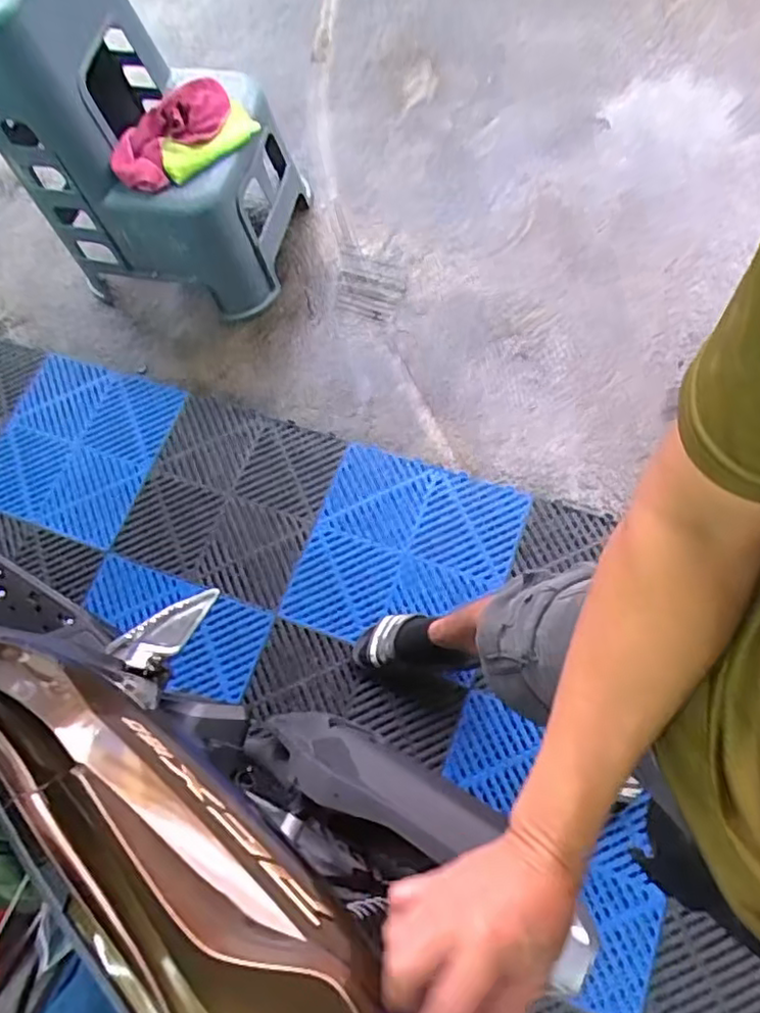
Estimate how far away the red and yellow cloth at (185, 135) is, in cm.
120.9
